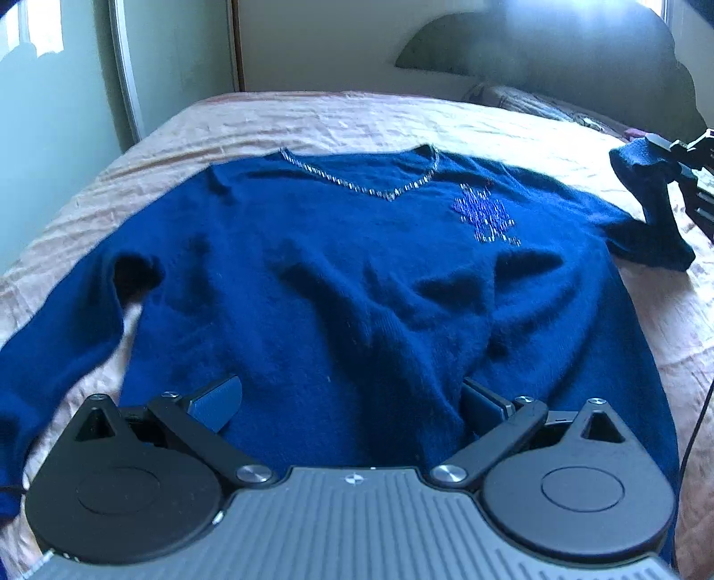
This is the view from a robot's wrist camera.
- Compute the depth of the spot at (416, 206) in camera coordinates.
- 291 mm
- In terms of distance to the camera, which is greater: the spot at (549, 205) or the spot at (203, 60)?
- The spot at (203, 60)
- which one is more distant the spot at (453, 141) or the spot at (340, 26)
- The spot at (340, 26)
